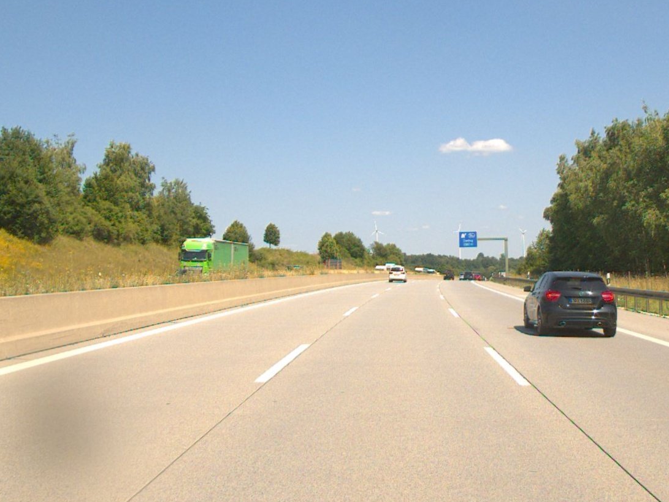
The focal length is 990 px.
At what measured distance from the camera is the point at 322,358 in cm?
1624

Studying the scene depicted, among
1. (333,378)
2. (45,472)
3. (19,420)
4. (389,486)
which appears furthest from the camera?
(333,378)

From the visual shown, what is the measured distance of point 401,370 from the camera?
14428 millimetres

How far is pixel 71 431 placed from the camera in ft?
30.4

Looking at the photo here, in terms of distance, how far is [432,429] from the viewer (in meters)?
9.35

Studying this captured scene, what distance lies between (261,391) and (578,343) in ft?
32.5

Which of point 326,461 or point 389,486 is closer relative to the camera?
point 389,486

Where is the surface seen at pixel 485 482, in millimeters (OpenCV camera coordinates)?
(1074, 1574, 6994)

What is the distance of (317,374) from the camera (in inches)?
548

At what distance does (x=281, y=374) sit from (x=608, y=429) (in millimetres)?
5756

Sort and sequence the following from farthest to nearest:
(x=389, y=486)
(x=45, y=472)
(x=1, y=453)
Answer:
(x=1, y=453) → (x=45, y=472) → (x=389, y=486)

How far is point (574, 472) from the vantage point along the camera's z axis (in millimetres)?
7287

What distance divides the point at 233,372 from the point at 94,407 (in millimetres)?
3694

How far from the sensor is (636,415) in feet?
33.2

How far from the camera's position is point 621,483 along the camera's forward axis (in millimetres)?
6913

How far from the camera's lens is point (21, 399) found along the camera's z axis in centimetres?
1127

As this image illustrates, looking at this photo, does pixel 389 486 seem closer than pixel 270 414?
Yes

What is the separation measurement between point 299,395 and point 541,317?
12.3 meters

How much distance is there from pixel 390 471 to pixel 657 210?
6641cm

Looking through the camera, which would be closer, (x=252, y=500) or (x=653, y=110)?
(x=252, y=500)

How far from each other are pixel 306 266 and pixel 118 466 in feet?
181

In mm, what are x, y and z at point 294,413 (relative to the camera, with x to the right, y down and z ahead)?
(-405, 1593, 10277)

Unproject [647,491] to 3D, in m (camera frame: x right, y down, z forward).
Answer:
(2.16, 1.58, 6.69)
